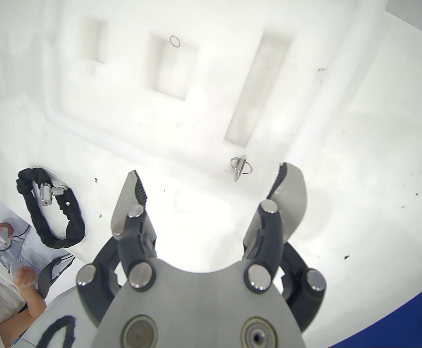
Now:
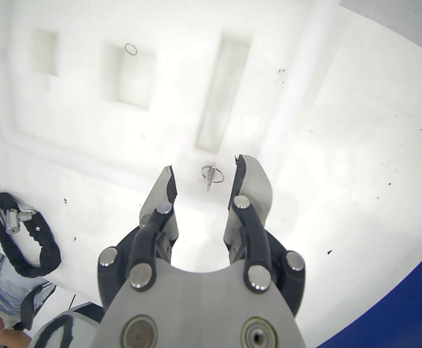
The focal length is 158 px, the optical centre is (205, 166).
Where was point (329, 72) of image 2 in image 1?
[368, 75]
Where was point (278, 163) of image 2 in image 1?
[306, 162]
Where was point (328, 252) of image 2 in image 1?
[345, 257]
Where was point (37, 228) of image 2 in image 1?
[67, 203]
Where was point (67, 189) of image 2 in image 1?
[100, 169]
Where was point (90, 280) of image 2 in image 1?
hidden
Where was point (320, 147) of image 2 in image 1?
[351, 149]
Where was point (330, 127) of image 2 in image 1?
[363, 130]
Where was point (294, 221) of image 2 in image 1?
[315, 222]
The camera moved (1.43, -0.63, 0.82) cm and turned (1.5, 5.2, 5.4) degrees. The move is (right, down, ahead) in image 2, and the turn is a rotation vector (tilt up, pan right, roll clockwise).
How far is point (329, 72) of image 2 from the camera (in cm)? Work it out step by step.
In image 1: (368, 75)
Lens distortion: too large to triangulate
Depth by eye ≈ 13.4 cm
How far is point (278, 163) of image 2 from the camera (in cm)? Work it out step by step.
In image 1: (306, 162)
Lens distortion: small
With the camera's turn undone = (306, 162) rotated by (-1.5, -5.2, -5.4) degrees = (286, 158)
Parallax in x = 286 - 278 = 8 px, too small to triangulate
Depth by eye ≈ 17.0 cm
